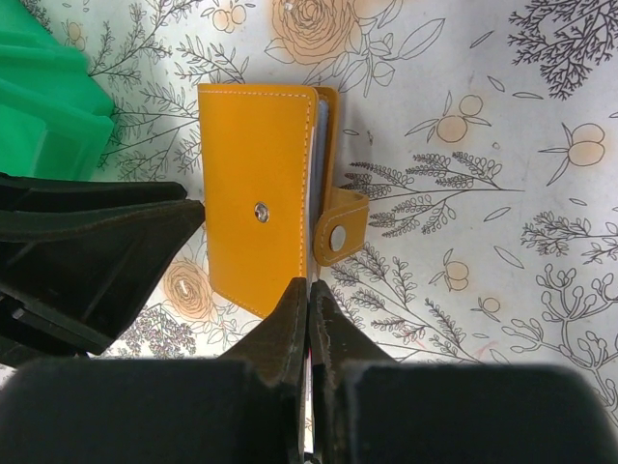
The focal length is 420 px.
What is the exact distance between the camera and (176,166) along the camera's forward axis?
0.236 metres

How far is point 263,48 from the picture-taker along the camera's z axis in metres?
0.193

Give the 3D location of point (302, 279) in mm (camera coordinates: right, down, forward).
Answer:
(-2, 16, 143)

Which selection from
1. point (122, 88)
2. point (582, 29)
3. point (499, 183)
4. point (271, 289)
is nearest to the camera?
point (582, 29)

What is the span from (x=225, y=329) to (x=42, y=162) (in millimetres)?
135

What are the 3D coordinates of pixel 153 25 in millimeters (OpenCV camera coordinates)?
(-81, -107, 217)

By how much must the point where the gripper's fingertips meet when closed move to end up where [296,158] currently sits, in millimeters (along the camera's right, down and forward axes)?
(-5, -48, 12)

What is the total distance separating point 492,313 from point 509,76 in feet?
0.315

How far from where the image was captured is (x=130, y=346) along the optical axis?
303 millimetres

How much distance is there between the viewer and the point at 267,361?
0.254 ft

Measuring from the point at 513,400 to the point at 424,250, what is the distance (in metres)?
0.158

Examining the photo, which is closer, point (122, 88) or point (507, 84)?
point (507, 84)

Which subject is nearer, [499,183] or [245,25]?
[499,183]

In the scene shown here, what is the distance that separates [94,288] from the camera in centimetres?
18.5

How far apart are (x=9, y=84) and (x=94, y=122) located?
3.6 cm

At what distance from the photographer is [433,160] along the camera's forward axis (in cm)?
17.3

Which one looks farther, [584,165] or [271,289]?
[271,289]

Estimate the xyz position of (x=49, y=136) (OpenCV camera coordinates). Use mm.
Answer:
(-130, -47, 208)

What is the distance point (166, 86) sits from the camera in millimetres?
223

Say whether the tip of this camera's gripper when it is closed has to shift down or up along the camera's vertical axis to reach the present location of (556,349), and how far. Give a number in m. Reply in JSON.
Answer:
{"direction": "down", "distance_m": 0.029}

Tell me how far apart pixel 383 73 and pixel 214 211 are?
9.9 cm

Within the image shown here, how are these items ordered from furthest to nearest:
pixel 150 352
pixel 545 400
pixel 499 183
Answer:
pixel 150 352
pixel 499 183
pixel 545 400

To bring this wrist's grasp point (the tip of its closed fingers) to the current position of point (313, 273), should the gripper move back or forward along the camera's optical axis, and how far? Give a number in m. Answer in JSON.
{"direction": "forward", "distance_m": 0.027}

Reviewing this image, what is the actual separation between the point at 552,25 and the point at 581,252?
3.26 inches

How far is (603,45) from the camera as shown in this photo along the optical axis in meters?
0.138

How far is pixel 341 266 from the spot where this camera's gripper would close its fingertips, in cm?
5.9

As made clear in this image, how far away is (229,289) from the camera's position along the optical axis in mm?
209
